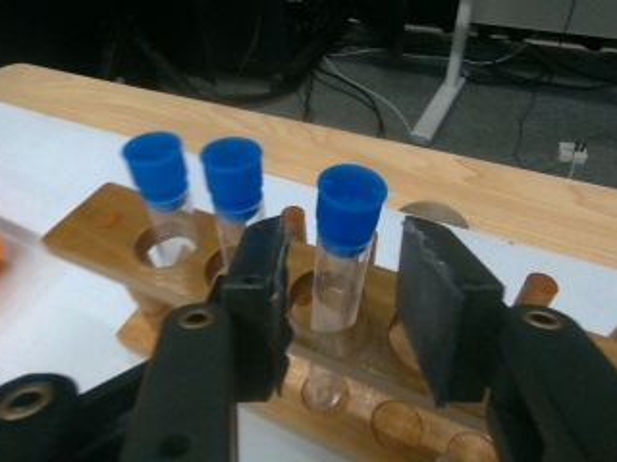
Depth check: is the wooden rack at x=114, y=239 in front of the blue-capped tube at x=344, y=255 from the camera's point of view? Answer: No
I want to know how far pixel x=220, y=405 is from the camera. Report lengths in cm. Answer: 5.1 cm
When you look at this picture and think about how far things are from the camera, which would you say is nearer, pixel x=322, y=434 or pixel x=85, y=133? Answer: Pixel x=322, y=434
